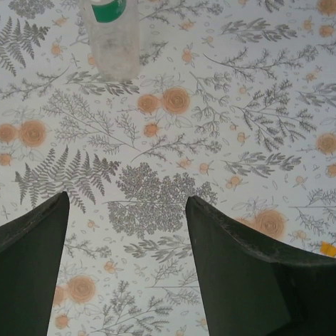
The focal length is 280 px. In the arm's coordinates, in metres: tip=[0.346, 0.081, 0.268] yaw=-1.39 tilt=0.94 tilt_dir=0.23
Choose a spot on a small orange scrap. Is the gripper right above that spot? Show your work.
Small orange scrap: at (328, 248)
Where the gripper would land: (141, 190)
Offset right in the image: about 0.260 m
Offset up in the image: about -0.080 m
Image right, in the arm's axes = (cos(yaw), sin(yaw)) = (cos(-1.39), sin(-1.39)) = (0.180, -0.984)
Image up, in the arm's axes = (-sin(yaw), cos(yaw)) = (0.984, 0.180)
Move = offset right * image right + offset up * image up = 0.260 * (0.180, -0.984) + (-0.080) * (0.984, 0.180) = (-0.032, -0.270) m
Goal = tip + move = (0.346, 0.081) + (-0.032, -0.270) = (0.314, -0.189) m
Length of the move = sqrt((-0.032)^2 + (-0.270)^2) = 0.272 m
Lined up (within 0.02 m)? 0.272 >= 0.02, so no
